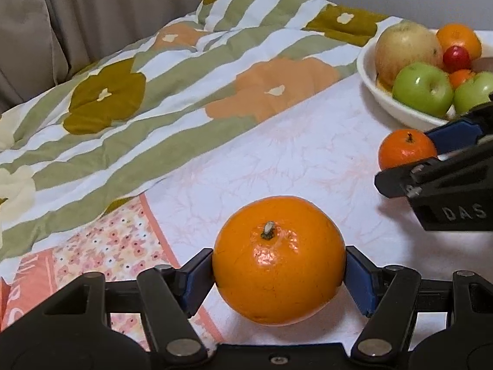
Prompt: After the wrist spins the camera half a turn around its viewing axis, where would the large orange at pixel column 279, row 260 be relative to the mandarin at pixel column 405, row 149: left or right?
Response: right

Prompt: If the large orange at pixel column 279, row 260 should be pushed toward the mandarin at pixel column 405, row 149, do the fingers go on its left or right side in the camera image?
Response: left

